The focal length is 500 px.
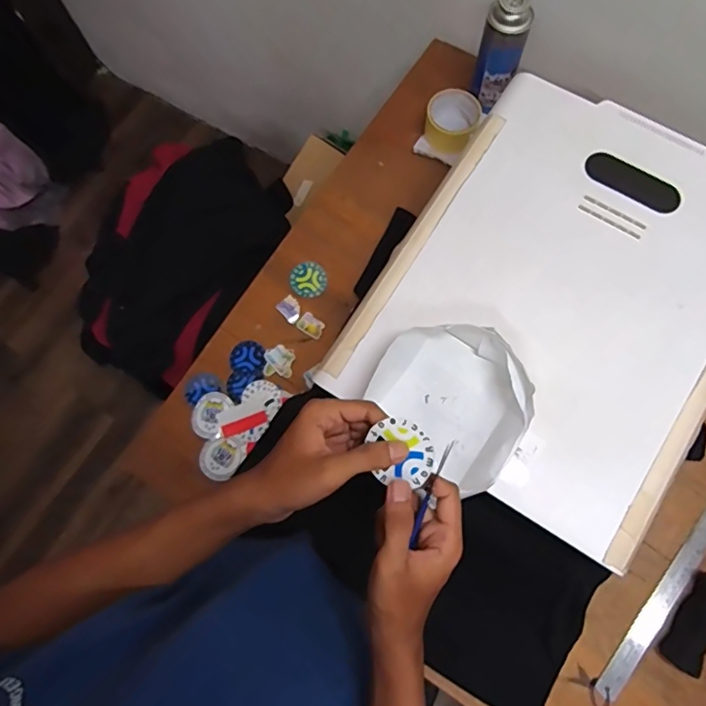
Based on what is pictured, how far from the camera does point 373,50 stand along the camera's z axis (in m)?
1.79

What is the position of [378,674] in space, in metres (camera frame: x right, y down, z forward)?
(0.020, 0.247, 0.375)

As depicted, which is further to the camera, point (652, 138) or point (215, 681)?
point (652, 138)

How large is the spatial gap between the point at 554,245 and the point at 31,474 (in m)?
1.69

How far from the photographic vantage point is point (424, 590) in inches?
14.77

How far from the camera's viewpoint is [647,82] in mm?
671

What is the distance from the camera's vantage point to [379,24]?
172.9cm

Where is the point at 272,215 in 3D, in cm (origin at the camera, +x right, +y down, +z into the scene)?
(-15.4, -26.2, 97.4)

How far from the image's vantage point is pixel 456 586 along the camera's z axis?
0.65 meters

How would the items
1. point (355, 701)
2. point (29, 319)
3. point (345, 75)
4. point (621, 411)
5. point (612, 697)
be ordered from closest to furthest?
point (355, 701) < point (621, 411) < point (612, 697) < point (29, 319) < point (345, 75)

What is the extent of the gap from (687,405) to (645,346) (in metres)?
0.08

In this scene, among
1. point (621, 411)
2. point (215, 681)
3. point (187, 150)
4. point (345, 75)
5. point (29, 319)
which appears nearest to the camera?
point (215, 681)

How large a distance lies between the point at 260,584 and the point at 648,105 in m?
0.78

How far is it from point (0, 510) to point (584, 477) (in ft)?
5.75

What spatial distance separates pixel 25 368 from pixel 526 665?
1.66m

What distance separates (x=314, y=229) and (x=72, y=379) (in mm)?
1201

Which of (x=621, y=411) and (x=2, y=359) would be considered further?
(x=2, y=359)

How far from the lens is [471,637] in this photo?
0.64 metres

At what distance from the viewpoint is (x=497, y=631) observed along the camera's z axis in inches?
24.79

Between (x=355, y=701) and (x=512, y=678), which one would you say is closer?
(x=355, y=701)

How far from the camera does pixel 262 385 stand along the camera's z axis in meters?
0.75

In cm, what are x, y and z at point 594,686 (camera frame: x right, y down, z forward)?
(31.0, 42.9, 61.5)

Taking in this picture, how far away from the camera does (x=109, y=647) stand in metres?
0.31
